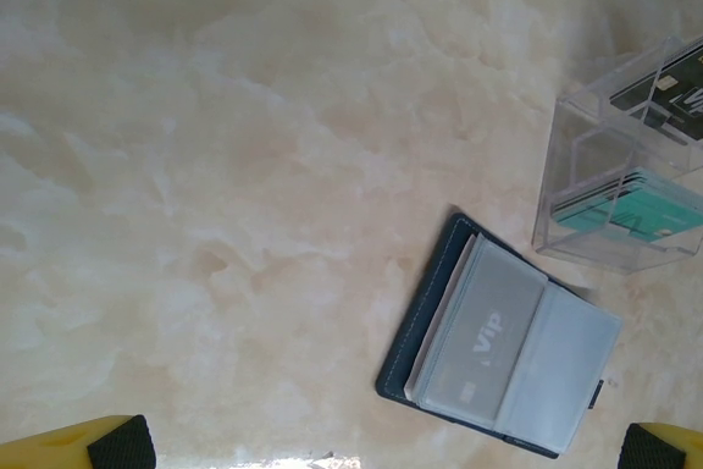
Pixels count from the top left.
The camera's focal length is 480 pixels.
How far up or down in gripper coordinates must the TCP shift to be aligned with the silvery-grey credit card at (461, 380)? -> down: 97 millimeters
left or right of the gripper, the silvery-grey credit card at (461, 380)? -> right
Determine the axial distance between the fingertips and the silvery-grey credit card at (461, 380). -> 138 millimeters
